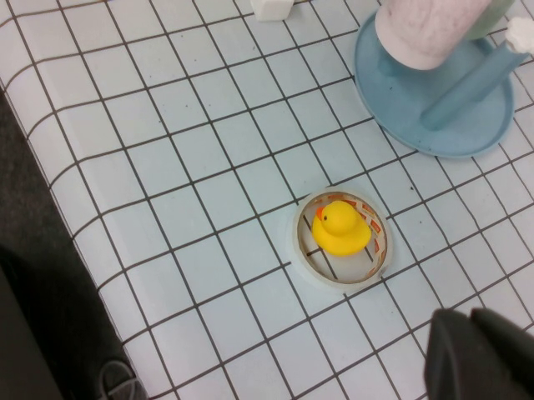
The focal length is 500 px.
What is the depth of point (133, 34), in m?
0.47
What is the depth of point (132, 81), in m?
0.45
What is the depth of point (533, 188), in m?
0.52
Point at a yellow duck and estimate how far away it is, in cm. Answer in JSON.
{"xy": [340, 229], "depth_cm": 41.0}
